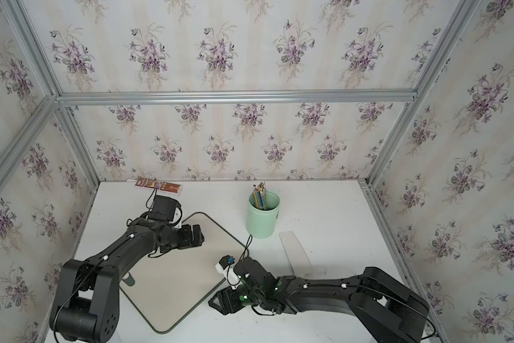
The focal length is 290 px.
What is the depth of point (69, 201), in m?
1.091
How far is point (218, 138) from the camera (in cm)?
113.5
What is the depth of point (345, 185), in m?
1.248
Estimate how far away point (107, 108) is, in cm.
102.5
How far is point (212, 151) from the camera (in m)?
1.174
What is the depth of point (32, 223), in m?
0.880
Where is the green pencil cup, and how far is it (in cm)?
(260, 223), 101.6 cm
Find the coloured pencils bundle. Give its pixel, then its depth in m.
(259, 192), 0.954 m
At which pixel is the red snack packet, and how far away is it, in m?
(142, 182), 1.205 m
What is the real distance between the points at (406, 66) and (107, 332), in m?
1.106
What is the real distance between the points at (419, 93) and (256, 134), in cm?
55.0
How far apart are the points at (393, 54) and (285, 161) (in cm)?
49.7
